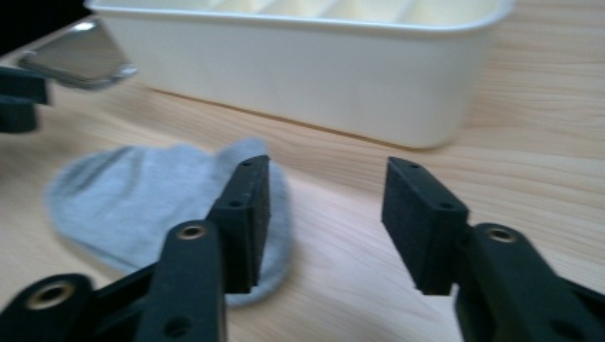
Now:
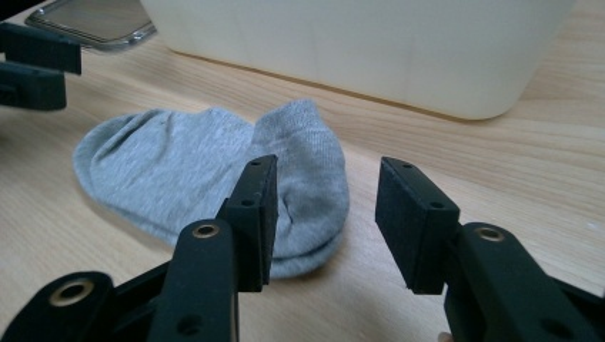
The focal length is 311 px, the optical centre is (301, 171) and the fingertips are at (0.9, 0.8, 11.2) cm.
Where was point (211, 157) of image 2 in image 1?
[173, 191]
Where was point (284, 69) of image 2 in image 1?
[249, 104]
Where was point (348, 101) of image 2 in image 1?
[308, 133]
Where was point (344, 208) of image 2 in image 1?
[289, 239]
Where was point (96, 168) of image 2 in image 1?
[65, 205]
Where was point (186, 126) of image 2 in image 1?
[155, 161]
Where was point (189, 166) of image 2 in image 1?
[152, 200]
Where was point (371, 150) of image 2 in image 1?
[327, 180]
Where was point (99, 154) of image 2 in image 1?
[70, 191]
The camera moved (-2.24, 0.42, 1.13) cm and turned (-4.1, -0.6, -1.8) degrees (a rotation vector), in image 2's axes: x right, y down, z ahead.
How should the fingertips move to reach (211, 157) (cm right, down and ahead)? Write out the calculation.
In image 1: (173, 191)
Lens distortion: small
Without the rotation = (173, 191) rotated by (4.1, 0.6, 1.8) degrees = (177, 165)
Shift in x = 177 - 211 = -34 px
Pixels from centre = 177 - 301 = -124 px
Depth = (focal length * move right - pixels from centre * move ahead) / shift = (311 * (-2.24) - (-124) * 1.13) / (-34) = (-696.64 - (-140.12)) / (-34) = -556.52 / (-34) = 16.4 cm
Right of the camera = (x - centre x) * depth / focal length = (211 - 301) * 16.4 / 311 = -4.7 cm
Down from the camera = (y - centre y) * depth / focal length = (157 - 171) * 16.4 / 311 = -0.7 cm
From the fingertips = (right, down, depth) - fingertips = (-4.7, -0.7, 16.4) - (0.9, 0.8, 11.2) = (-5.6, -1.5, 5.2) cm
Is that point where the fingertips would close? no
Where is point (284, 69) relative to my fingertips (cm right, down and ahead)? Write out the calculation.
In image 1: (249, 104)
Lens distortion: small
Without the rotation = (249, 104) rotated by (4.1, 0.6, 1.8) degrees = (254, 79)
Shift in x = 254 - 284 = -30 px
Pixels from centre = 254 - 301 = -47 px
Depth = (focal length * move right - pixels from centre * move ahead) / shift = (311 * (-2.24) - (-47) * 1.13) / (-30) = (-696.64 - (-53.11)) / (-30) = -643.53 / (-30) = 21.5 cm
Right of the camera ~ -1.1 cm
Down from the camera ~ -7.2 cm
From the fingertips = (right, down, depth) - fingertips = (-1.1, -7.2, 21.5) - (0.9, 0.8, 11.2) = (-2.0, -8.0, 10.3) cm
Is that point where the fingertips would close? no
